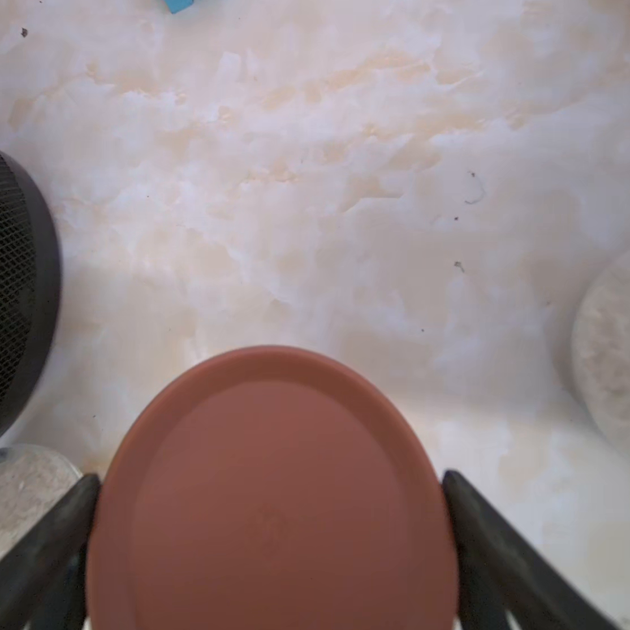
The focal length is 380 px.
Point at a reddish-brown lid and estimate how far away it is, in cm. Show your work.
Location: (275, 522)
Edge pixels: (101, 493), (441, 493)
Apparent span = 441 - 101 = 340 px
True span ~ 7.6 cm
Distance = focal length * true span / apparent span = 380 * 7.6 / 340 = 8.5 cm
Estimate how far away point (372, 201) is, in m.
0.175
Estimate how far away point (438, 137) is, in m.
0.172
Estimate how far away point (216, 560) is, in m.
0.083
